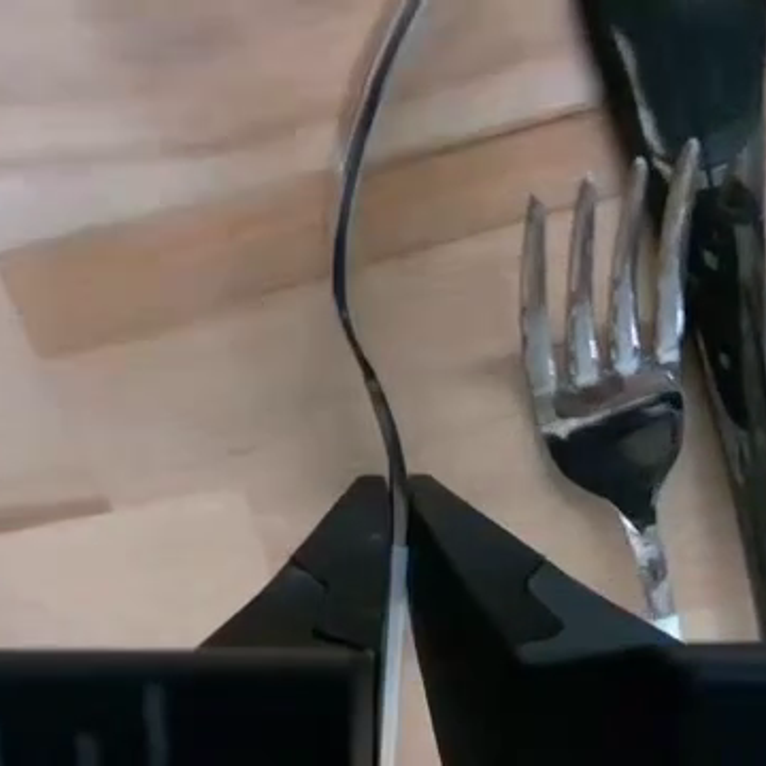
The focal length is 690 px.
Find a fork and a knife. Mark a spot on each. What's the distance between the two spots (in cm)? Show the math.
Fork: pixel (607, 396), depth ~ 9.4 cm
Knife: pixel (677, 50), depth ~ 7.7 cm
Gap in the image plane ~ 3.9 cm
Depth gap = 9.4 - 7.7 = 1.7 cm
Total distance = sqrt(gap in the image plane**2 + depth gap**2) = sqrt(3.9**2 + 1.7**2) = 4.3 cm
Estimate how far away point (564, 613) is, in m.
0.063
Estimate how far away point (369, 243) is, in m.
0.085
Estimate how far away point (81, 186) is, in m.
0.086
